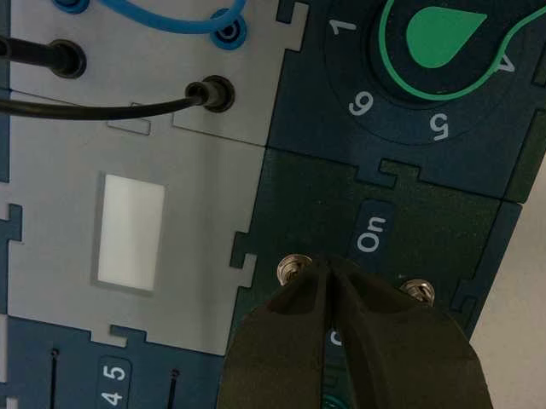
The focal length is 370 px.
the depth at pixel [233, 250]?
159 millimeters.
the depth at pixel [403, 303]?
91 millimeters.
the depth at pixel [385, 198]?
147 millimeters.
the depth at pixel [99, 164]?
154 millimeters.
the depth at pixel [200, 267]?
162 millimeters.
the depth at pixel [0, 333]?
178 millimeters.
